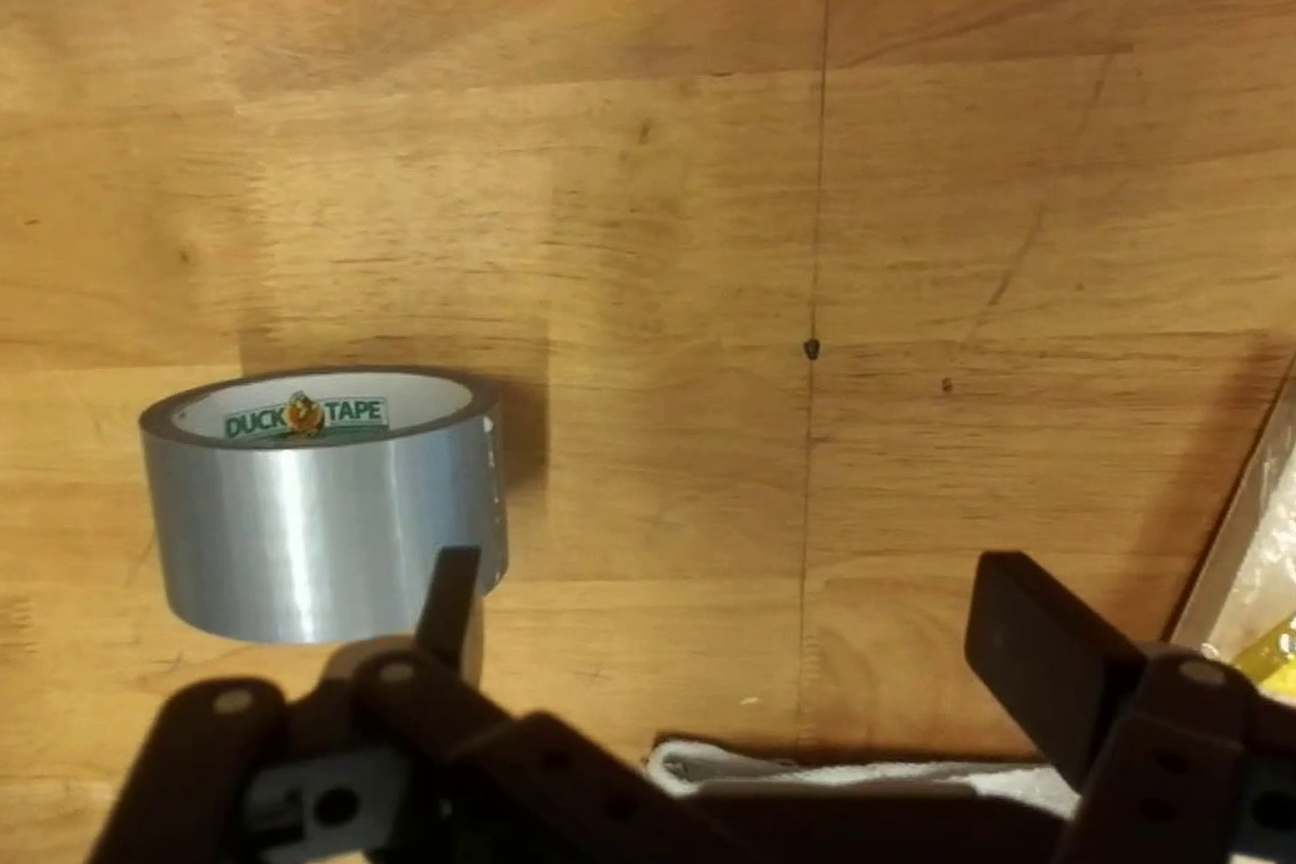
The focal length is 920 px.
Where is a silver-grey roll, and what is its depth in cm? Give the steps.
Position in the image: (322, 467)
Endpoints: (153, 515), (501, 494)
Size in pixels = sqrt((501 - 153)^2 + (515 - 494)^2) = 349 px
Physical size ≈ 8.6 cm
Depth = focal length * physical size / size in pixels = 920 * 8.6 / 349 = 22.7 cm
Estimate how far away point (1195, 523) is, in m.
0.29
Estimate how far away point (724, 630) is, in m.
0.31
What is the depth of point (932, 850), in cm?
8.8
